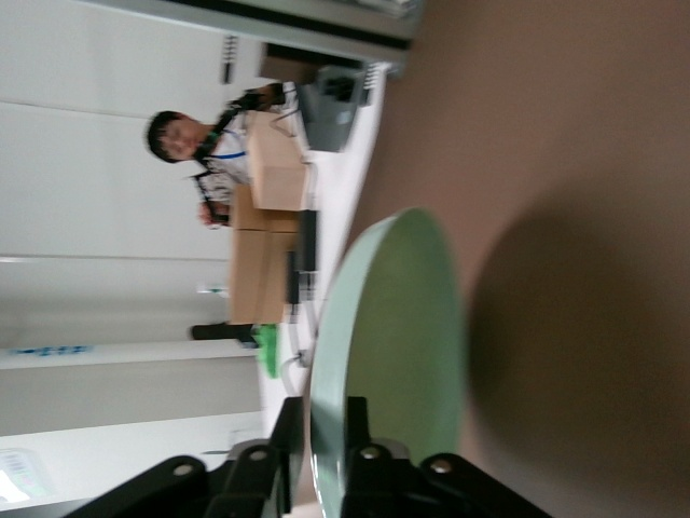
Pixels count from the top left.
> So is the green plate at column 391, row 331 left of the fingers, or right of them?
right
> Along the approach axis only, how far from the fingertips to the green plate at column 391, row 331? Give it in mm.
76
